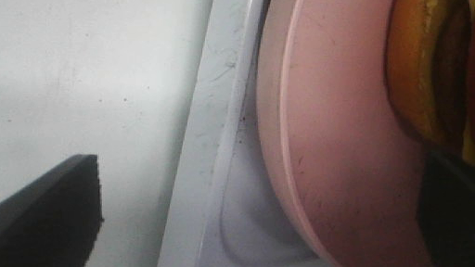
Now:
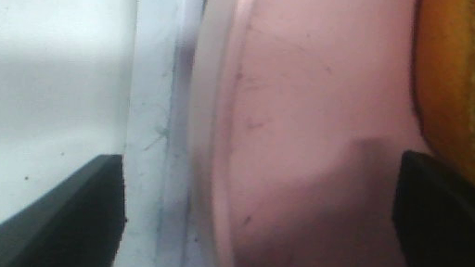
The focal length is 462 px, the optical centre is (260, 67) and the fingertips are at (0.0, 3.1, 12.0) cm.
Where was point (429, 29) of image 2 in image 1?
[397, 24]
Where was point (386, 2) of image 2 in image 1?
[371, 3]
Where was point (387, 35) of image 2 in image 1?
[370, 25]
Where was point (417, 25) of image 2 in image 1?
[390, 24]
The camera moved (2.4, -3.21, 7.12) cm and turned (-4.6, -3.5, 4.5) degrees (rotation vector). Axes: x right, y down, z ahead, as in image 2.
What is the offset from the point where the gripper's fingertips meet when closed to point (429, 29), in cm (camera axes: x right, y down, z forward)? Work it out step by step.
Same point in image 1: (397, 24)
Lens distortion: small
Without the rotation = (397, 24) rotated by (4.6, 3.5, -4.5) degrees = (425, -27)
Parallax in y = -27 - 29 = -56 px
Pixels from centre = -27 - 67 = -94 px
Depth = (focal length * move down - pixels from centre * move ahead) / parallax = (462 * (-3.21) - (-94) * 7.12) / (-56) = (-1483.02 - (-669.28)) / (-56) = -813.74 / (-56) = 14.5 cm
Right of the camera = (x - centre x) * depth / focal length = (429 - 260) * 14.5 / 462 = 5.3 cm
Down from the camera = (y - centre y) * depth / focal length = (29 - 67) * 14.5 / 462 = -1.2 cm
Offset = (right, down, depth) - fingertips = (5.3, -1.2, 14.5) - (0.0, 3.1, 12.0) = (5.3, -4.3, 2.5) cm
Would the fingertips close on that exact spot? no
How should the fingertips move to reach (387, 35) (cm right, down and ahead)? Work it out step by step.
Same point in image 1: (370, 25)
Lens distortion: small
Without the rotation = (370, 25) rotated by (4.6, 3.5, -4.5) degrees = (396, -24)
Parallax in y = -24 - 35 = -59 px
Pixels from centre = -24 - 67 = -91 px
Depth = (focal length * move down - pixels from centre * move ahead) / parallax = (462 * (-3.21) - (-91) * 7.12) / (-59) = (-1483.02 - (-647.92)) / (-59) = -835.1 / (-59) = 14.2 cm
Right of the camera = (x - centre x) * depth / focal length = (387 - 260) * 14.2 / 462 = 3.9 cm
Down from the camera = (y - centre y) * depth / focal length = (35 - 67) * 14.2 / 462 = -1.0 cm
Offset = (right, down, depth) - fingertips = (3.9, -1.0, 14.2) - (0.0, 3.1, 12.0) = (3.9, -4.1, 2.2) cm
Would the fingertips close on that exact spot? no
